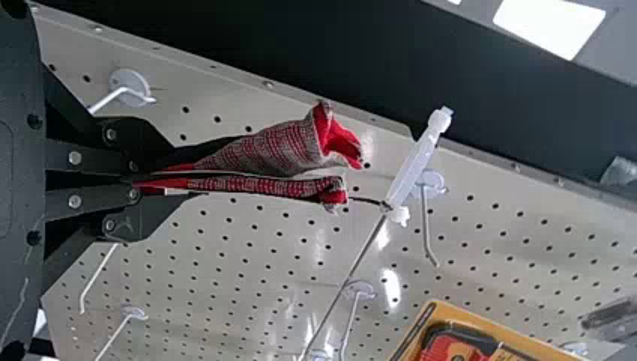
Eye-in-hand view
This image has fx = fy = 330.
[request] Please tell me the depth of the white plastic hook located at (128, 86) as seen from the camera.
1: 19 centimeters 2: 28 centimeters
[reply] 2: 28 centimeters
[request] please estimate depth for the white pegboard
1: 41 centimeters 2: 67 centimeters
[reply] 1: 41 centimeters
